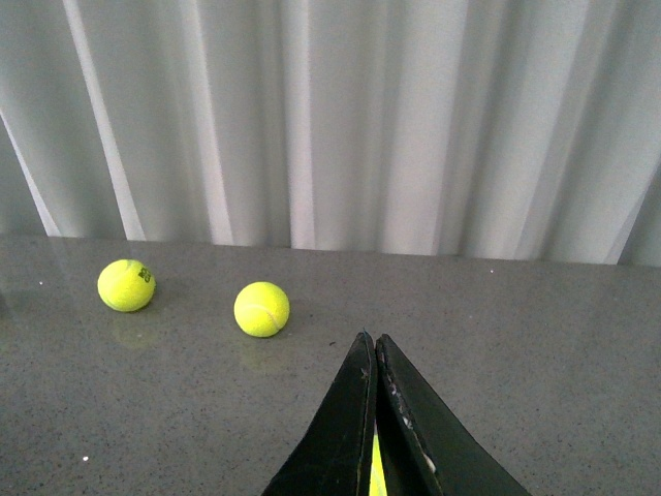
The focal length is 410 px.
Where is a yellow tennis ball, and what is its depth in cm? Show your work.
Position in the image: (262, 304)
Edges: (234, 310), (289, 310)
Apparent span = 289 − 234 = 55 px
Real span ≈ 6.6 cm
Depth = focal length × real span ÷ apparent span = 410 × 6.6 ÷ 55 = 49.2 cm
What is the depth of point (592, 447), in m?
0.39
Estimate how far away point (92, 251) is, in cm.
69.0
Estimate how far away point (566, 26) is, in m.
0.52
